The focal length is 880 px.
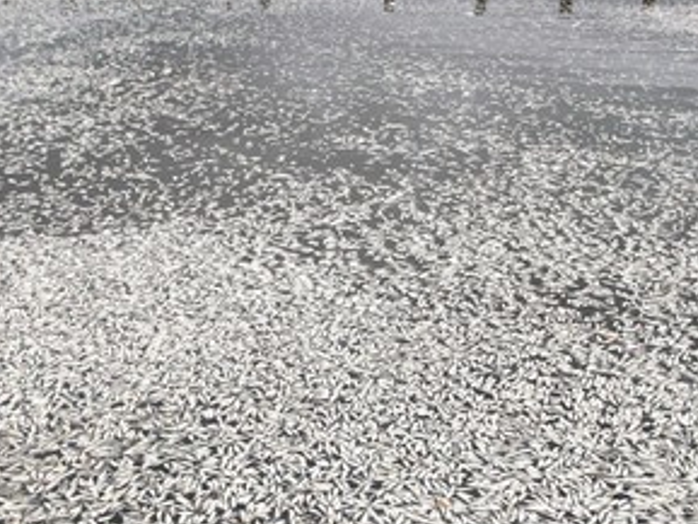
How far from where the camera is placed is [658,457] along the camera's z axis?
7364 millimetres

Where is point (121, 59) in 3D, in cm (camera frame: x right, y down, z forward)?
(-588, -526, 2263)

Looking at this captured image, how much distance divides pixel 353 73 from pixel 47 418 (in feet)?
50.7

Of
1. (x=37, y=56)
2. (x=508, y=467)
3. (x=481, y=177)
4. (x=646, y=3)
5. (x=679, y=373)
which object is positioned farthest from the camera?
(x=646, y=3)

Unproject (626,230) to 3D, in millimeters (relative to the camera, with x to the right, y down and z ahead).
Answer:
(3870, -440, 12186)

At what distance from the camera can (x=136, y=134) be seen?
634 inches

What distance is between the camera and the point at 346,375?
8488 mm

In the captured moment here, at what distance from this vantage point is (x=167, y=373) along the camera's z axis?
8.43 metres

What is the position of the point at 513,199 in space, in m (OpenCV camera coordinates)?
(2.50, -0.96, 13.31)

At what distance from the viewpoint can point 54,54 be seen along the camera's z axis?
23.0m

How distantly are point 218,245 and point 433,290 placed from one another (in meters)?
2.93

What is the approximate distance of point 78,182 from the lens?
13.5 meters

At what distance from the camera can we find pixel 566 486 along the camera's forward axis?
275 inches

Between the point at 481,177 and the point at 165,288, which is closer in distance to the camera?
the point at 165,288

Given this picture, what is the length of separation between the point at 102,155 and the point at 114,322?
20.4 ft

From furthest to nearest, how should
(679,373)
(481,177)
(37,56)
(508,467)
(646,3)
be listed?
(646,3) > (37,56) > (481,177) > (679,373) > (508,467)

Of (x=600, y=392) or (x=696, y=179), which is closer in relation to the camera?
(x=600, y=392)

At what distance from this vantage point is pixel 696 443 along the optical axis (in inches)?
298

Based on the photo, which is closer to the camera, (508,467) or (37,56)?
(508,467)

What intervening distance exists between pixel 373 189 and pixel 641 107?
846 centimetres

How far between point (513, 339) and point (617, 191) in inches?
217

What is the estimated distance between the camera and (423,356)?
28.9ft

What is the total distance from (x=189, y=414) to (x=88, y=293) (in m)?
2.83
